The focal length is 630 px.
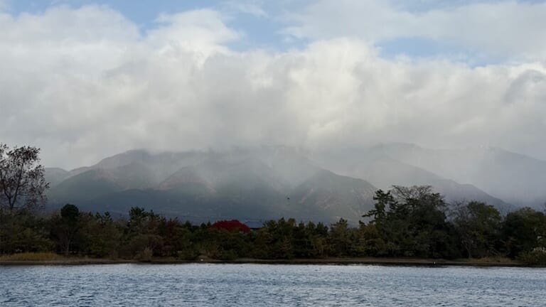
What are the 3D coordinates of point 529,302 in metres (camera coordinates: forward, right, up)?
(52.91, 21.40, -12.44)

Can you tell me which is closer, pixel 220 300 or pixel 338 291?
pixel 220 300

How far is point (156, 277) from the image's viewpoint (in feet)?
236

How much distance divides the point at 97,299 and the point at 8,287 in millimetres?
12300

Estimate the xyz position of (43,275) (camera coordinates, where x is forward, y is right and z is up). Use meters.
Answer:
(70.06, -25.43, -13.48)

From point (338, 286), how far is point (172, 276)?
20.4 meters

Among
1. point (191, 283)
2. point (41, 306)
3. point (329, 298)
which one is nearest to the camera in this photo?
point (41, 306)

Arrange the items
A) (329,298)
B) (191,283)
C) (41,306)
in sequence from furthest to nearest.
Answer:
(191,283)
(329,298)
(41,306)

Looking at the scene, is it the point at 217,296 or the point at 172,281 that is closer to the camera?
the point at 217,296

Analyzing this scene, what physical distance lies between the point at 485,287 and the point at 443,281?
7324mm

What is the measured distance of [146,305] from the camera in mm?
45281

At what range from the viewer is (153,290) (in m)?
56.2

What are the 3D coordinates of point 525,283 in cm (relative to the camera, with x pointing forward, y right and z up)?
(7350, 2932, -1505)

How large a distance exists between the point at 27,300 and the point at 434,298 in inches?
1297

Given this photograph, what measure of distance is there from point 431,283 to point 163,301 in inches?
1336

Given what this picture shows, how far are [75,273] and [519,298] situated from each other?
161 ft

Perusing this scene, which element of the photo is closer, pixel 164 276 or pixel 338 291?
pixel 338 291

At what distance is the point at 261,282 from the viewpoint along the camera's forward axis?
219ft

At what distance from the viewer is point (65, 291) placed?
2058 inches

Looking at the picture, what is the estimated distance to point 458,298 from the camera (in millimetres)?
54500

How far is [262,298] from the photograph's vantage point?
2032 inches

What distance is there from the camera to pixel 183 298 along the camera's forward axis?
166ft

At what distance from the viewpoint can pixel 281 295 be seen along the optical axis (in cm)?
5394
